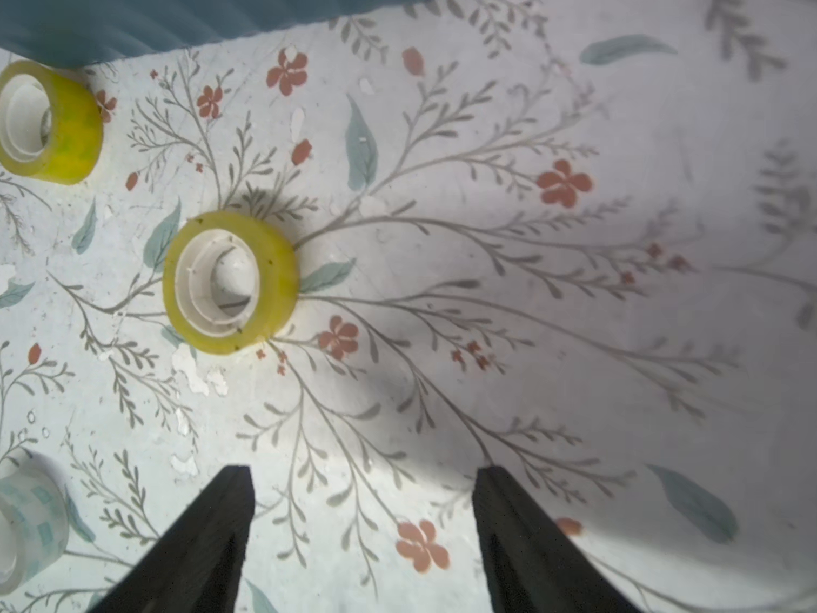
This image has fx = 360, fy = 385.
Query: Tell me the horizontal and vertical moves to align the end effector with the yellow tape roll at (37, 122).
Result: left 156 mm / up 74 mm
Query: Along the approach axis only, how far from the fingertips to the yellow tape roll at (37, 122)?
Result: about 123 mm
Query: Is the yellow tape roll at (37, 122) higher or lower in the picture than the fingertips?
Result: higher
